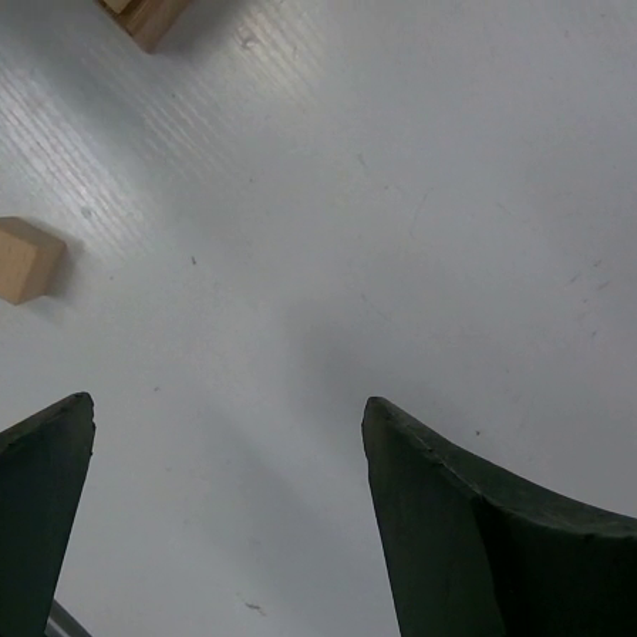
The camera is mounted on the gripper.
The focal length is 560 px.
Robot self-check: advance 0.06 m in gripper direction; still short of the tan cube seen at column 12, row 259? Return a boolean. true
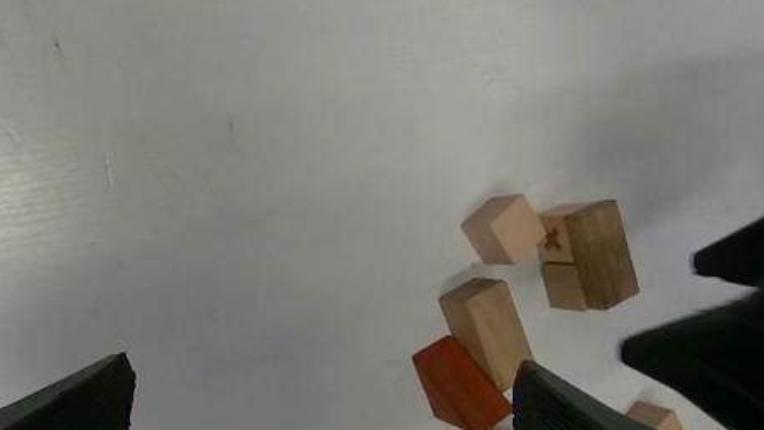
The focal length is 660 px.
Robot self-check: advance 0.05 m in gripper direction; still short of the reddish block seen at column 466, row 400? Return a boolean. true
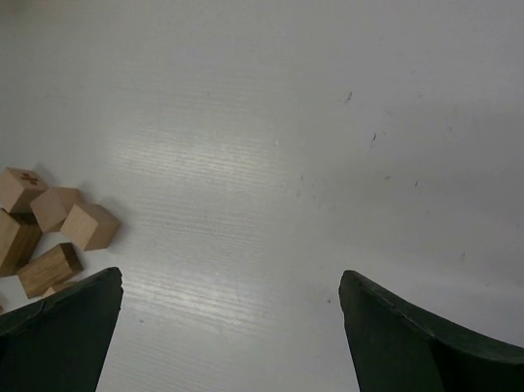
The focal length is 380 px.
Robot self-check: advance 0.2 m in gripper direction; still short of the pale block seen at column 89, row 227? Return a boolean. false
